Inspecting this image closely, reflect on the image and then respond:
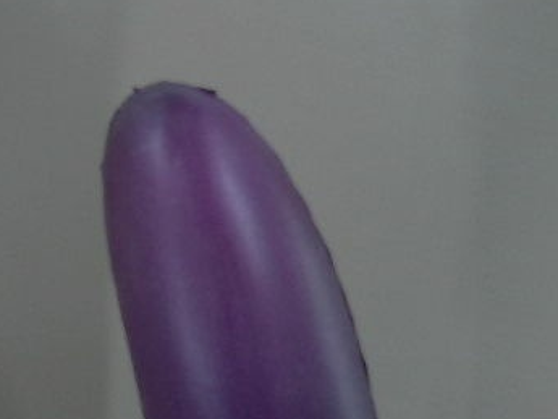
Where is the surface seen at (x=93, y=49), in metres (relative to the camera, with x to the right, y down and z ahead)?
(-0.065, -0.056, 0.258)

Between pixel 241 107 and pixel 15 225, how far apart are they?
8.9 centimetres

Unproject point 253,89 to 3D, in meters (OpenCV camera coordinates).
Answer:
(-0.009, -0.044, 0.272)

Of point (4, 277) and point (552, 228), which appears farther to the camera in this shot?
point (552, 228)

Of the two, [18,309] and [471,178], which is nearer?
[18,309]

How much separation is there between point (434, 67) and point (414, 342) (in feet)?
0.339

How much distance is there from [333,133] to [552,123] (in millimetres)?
89

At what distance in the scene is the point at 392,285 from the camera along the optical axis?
11.10 inches

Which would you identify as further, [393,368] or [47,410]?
[393,368]

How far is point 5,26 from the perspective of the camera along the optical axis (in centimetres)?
25.1

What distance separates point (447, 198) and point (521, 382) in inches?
2.94

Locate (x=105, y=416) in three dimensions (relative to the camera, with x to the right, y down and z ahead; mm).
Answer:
(-59, 71, 256)

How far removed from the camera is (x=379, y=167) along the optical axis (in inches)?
11.11

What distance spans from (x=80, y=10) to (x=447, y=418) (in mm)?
199

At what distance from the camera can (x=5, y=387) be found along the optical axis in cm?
24.8

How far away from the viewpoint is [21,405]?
249 mm

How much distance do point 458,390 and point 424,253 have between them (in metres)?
0.052

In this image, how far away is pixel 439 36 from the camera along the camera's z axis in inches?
11.39

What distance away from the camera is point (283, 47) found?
27.5 cm

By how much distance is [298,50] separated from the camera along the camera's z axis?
0.276 meters

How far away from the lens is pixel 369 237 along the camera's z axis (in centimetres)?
28.1
